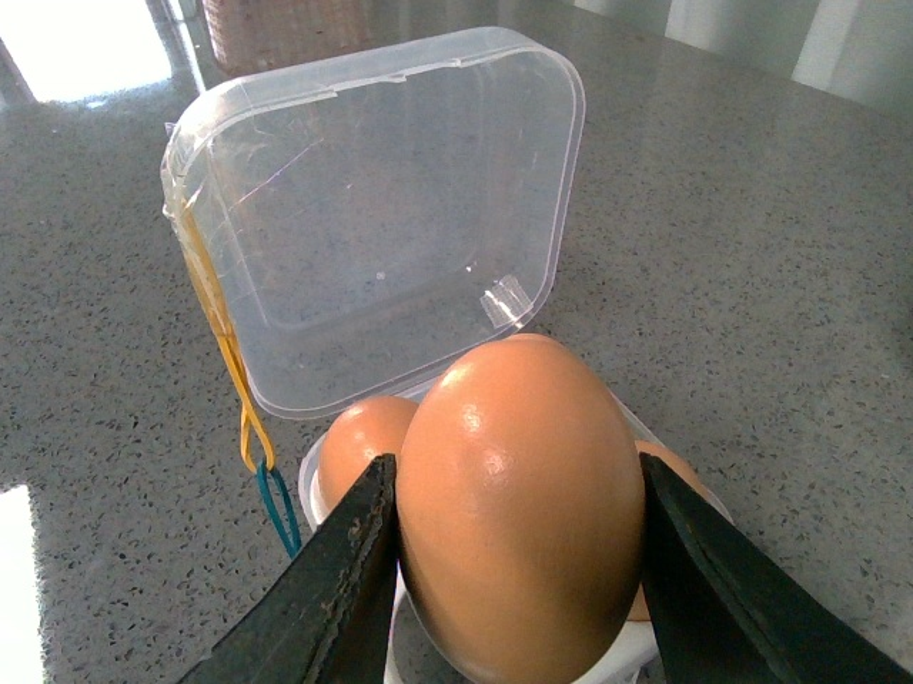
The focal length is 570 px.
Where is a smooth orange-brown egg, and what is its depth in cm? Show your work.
Pixel: (368, 431)
Opposite edges: (318, 476), (409, 401)
Size in the image = sqrt((409 - 318)^2 + (476 - 401)^2) = 118 px
Physical size ≈ 3.2 cm
Distance = focal length * physical size / size in the image = 570 * 3.2 / 118 = 15.5 cm
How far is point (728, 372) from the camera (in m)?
0.243
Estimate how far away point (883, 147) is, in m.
0.387
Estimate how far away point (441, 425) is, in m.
0.089
